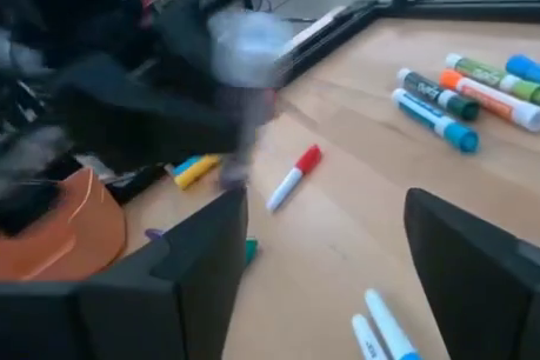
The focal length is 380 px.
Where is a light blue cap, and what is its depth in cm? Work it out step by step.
Location: (461, 137)
Edge pixels: (448, 126), (477, 149)
Span in the image = √((477 − 448)² + (149 − 126)²) = 37 px
True span ≈ 2.9 cm
Depth = focal length × true span ÷ span in the image = 380 × 2.9 ÷ 37 = 29.8 cm
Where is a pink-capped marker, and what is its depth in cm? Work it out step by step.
Location: (310, 160)
Edge pixels: (267, 208), (319, 149)
Span in the image = √((319 − 267)² + (208 − 149)²) = 79 px
True span ≈ 8.3 cm
Depth = focal length × true span ÷ span in the image = 380 × 8.3 ÷ 79 = 39.9 cm
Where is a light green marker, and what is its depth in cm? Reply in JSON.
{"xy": [493, 77], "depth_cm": 34.3}
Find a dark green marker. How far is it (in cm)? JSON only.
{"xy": [422, 87], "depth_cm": 38.8}
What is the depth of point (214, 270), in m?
0.077
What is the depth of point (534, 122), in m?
0.286
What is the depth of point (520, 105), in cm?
29.8
